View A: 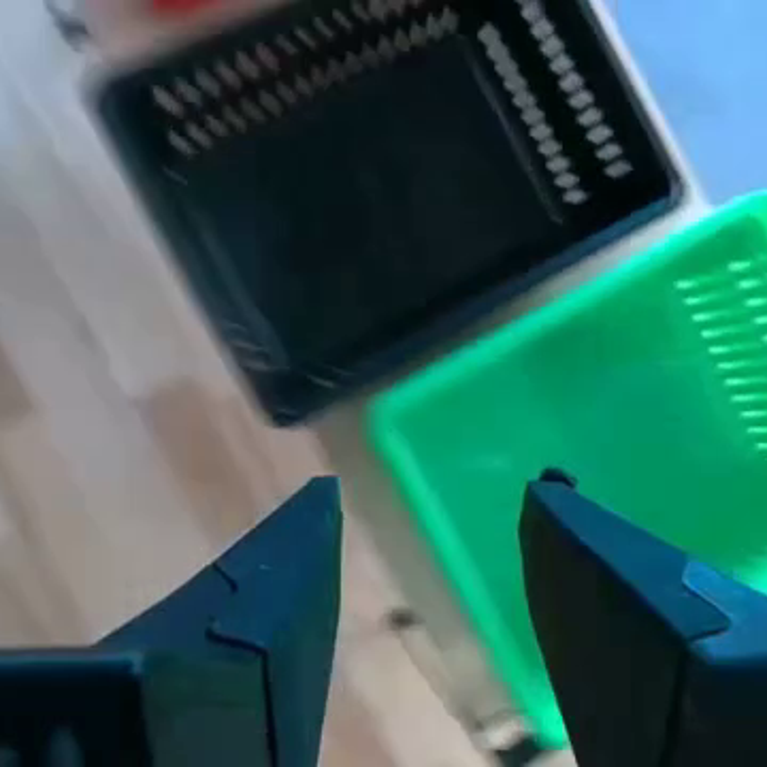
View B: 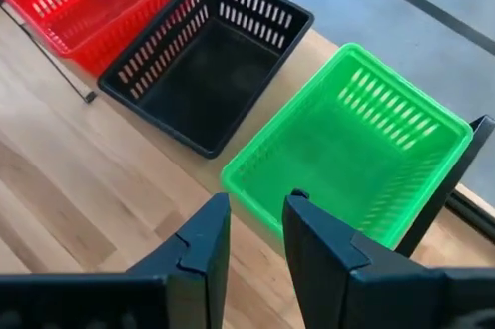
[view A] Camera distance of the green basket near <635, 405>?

About 11.0 inches.

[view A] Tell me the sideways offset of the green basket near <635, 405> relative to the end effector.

3.8 inches to the right.

